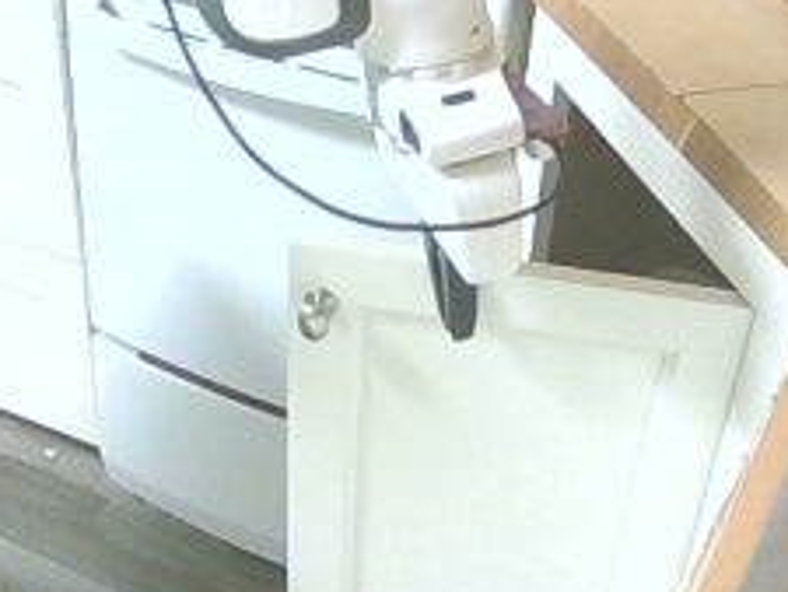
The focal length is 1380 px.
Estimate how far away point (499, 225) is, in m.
0.834
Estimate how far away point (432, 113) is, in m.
0.818
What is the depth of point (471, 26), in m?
0.831
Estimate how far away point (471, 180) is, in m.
0.820
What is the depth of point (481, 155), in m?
0.825
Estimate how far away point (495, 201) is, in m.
0.827
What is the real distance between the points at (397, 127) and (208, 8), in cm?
13.5
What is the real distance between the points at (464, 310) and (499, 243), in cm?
13.5
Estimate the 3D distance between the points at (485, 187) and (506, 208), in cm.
1.9
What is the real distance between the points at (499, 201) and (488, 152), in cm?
3.0
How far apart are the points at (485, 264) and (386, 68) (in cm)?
13.4
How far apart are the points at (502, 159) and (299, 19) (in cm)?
14.6
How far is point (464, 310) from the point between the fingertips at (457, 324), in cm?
2.0
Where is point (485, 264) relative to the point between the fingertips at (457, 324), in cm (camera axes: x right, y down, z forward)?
0.7, -3.6, -14.2
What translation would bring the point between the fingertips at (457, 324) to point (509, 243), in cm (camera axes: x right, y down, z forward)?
2.2, -4.9, -14.4
